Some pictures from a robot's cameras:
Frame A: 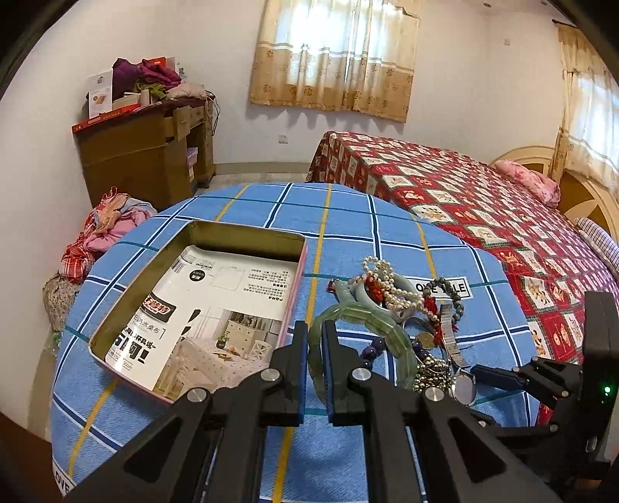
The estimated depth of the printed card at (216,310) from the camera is 21.8 cm.
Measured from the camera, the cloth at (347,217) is 36.7 cm away.
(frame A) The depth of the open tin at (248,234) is 26.1 cm.
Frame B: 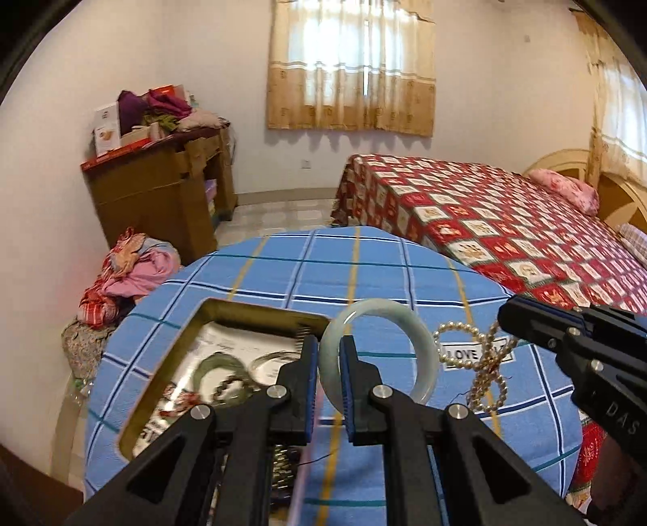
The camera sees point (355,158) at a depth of 120.6 cm.
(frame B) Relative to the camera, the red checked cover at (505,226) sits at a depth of 53.5 cm.
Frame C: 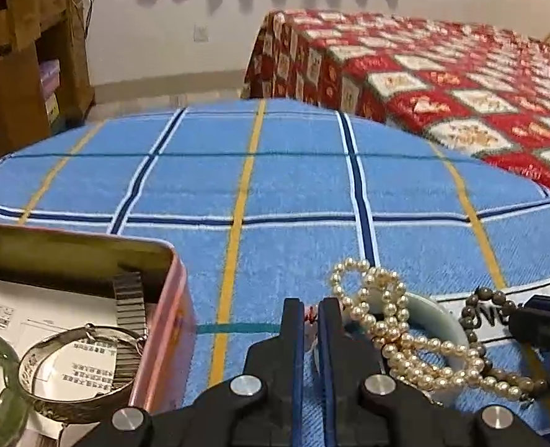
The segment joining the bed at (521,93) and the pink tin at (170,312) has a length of 65.8 cm.
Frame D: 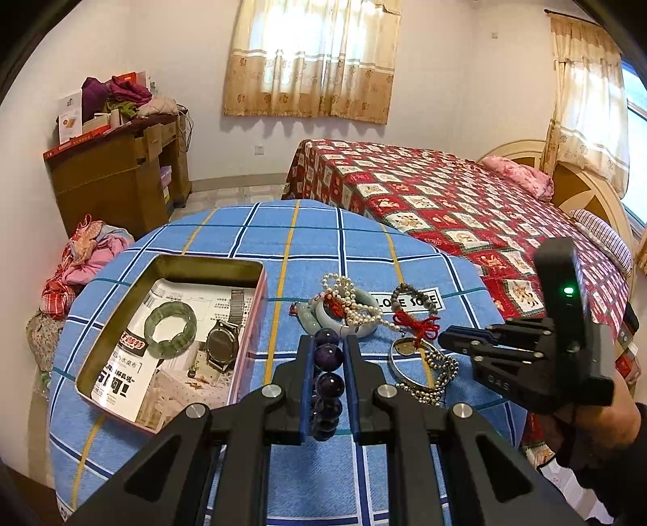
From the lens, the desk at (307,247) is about 36.3 cm away.
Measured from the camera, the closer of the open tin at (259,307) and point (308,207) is the open tin at (259,307).
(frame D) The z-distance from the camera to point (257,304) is 22.6 cm.
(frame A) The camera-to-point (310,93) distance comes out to 166.2 cm.
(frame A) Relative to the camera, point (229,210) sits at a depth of 35.2 cm.
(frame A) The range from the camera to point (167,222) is 31.1 cm.
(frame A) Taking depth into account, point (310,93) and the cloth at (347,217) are 192.9 cm apart.
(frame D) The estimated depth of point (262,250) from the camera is 34.9 cm.
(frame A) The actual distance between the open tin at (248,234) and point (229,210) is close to 11.8 cm.
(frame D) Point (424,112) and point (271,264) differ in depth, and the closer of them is point (271,264).
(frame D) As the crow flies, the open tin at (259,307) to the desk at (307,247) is 15.3 cm.
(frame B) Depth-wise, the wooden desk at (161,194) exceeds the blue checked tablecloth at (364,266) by 54.9 cm.
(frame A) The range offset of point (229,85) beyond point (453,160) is 29.7 cm.
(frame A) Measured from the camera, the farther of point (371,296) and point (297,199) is point (297,199).
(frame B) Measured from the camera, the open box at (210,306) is 25.7 cm away.
